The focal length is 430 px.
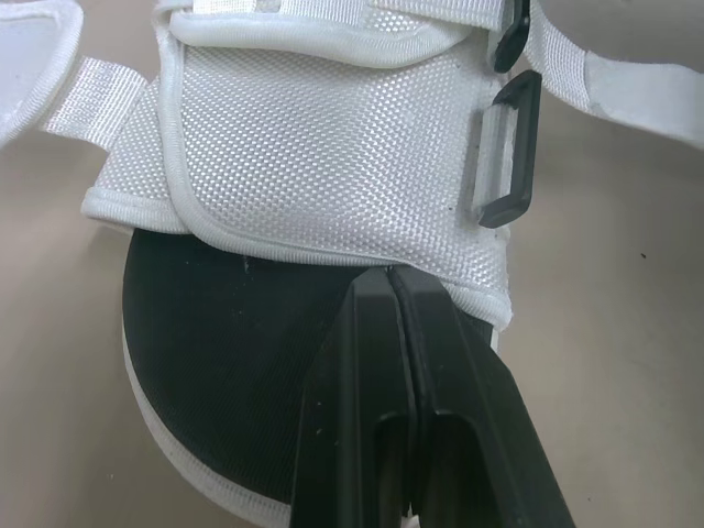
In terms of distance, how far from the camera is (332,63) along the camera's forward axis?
10.7 centimetres

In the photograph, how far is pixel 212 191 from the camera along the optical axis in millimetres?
99

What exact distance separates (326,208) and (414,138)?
2.8cm

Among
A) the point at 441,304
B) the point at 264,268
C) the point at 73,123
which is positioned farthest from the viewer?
the point at 73,123

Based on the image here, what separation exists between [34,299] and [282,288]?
0.321 ft

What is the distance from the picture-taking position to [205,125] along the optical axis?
0.106 meters

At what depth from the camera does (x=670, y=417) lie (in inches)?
4.10

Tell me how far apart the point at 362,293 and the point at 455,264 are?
0.029 m

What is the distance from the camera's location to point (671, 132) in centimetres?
14.1

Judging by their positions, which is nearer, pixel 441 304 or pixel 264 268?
pixel 441 304

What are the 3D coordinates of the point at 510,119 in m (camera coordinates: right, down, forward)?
(0.036, -0.033, 0.098)

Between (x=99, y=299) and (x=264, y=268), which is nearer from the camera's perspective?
(x=264, y=268)

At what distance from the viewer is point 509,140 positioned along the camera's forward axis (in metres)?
0.097

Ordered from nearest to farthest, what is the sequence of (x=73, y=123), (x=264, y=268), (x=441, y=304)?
(x=441, y=304), (x=264, y=268), (x=73, y=123)

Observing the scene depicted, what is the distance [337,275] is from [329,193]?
18 millimetres

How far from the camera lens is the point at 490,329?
98mm

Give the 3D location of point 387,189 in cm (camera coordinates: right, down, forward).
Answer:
(0.8, -1.6, 9.6)

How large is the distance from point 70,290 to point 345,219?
0.104 metres

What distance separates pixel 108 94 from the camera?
0.132 m

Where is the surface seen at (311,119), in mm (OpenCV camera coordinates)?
(-10, -35, 103)

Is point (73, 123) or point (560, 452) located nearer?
point (560, 452)

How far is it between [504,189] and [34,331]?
14.3cm

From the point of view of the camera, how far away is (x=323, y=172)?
0.321 ft
